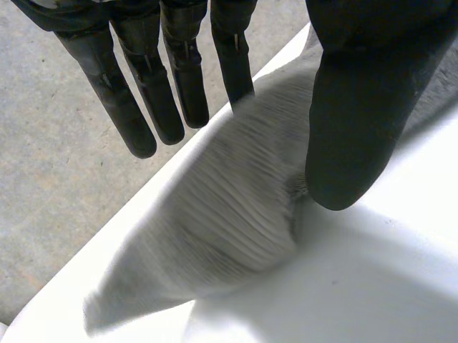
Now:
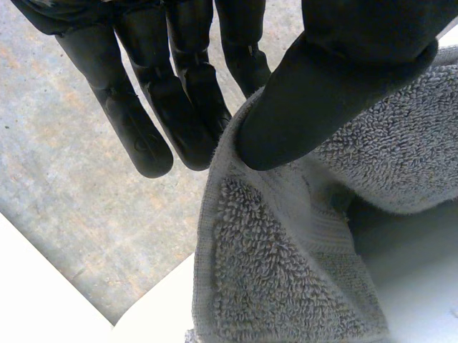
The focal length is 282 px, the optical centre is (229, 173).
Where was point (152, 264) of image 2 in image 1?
[50, 251]
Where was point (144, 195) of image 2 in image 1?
[27, 177]
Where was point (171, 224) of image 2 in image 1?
[67, 206]
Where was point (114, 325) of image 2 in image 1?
[8, 325]
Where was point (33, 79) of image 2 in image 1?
out of view
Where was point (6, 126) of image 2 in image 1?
out of view
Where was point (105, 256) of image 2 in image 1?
out of view
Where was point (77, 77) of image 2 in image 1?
out of view
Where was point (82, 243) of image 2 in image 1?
out of view
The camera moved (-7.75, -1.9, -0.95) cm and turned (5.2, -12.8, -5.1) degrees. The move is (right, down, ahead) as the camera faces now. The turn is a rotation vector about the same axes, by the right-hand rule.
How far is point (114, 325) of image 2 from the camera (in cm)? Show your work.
Same point in image 1: (8, 325)
Lens distortion: small
Without the rotation = (8, 325) rotated by (-5.2, 12.8, 5.1) degrees = (77, 319)
Shift in x = 77 − 114 = -37 px
Pixels from centre = 77 − 229 = -152 px
Depth = (focal length × move right − pixels from centre × move ahead) / shift = (282 × (-7.75) − (-152) × (-0.95)) / (-37) = (-2185.5 − 144.4) / (-37) = -2329.9 / (-37) = 63.0 cm
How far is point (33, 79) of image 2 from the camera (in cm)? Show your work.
Same point in image 1: out of view, so can't triangulate
Depth by eye ≈ 58.6 cm
